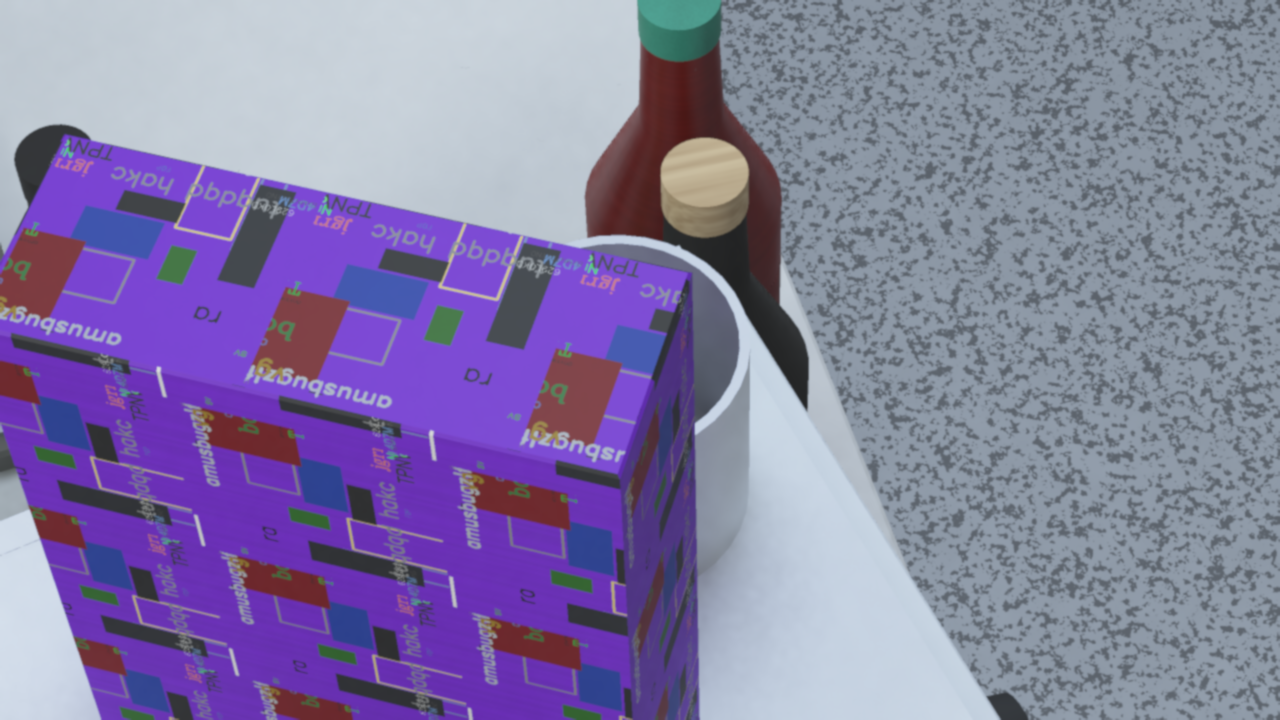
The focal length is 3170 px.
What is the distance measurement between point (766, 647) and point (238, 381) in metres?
0.261

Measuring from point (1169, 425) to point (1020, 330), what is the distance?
12.7 cm

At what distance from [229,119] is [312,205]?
2.444ft

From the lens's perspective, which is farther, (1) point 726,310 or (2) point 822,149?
(2) point 822,149

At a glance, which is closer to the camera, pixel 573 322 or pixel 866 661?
pixel 573 322

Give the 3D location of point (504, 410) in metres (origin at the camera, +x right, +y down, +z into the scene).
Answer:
(-0.031, 0.011, 0.721)

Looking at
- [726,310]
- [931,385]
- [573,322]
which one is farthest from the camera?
[931,385]

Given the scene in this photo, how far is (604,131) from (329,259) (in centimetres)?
73.9

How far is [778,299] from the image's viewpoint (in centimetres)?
126.3

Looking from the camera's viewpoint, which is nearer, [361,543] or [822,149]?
[361,543]

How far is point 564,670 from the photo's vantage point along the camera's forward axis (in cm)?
79.2

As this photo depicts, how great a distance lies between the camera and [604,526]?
0.730 metres

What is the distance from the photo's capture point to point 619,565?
742 mm

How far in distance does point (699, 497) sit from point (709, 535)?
0.025 meters

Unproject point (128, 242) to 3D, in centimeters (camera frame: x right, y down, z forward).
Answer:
(-12.1, -2.8, 75.1)

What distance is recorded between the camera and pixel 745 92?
236.6cm

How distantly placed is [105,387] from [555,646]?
0.423ft

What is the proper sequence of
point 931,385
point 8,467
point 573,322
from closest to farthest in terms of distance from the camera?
point 573,322
point 8,467
point 931,385

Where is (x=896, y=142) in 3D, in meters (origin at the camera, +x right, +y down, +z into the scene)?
(0.189, -0.160, 2.335)

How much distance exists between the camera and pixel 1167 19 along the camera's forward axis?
2397 millimetres

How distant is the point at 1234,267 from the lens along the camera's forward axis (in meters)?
2.263

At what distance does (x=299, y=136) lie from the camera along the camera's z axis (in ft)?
4.862

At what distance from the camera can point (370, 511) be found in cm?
75.5
